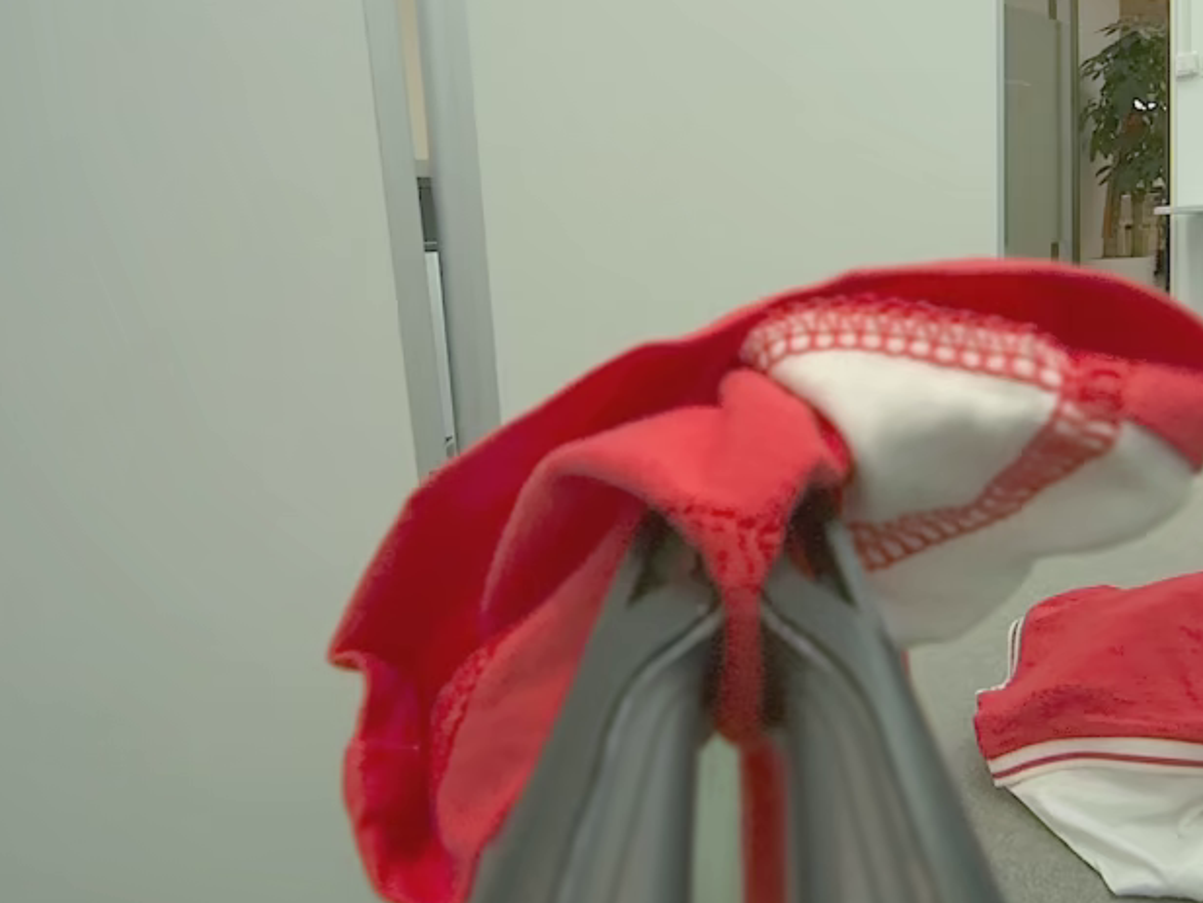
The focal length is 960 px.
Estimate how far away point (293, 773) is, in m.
0.690
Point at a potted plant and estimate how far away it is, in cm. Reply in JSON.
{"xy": [1139, 92], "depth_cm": 384.1}
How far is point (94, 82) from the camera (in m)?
0.558
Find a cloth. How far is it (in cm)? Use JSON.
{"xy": [1164, 701], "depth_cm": 46.1}
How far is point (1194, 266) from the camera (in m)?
3.453
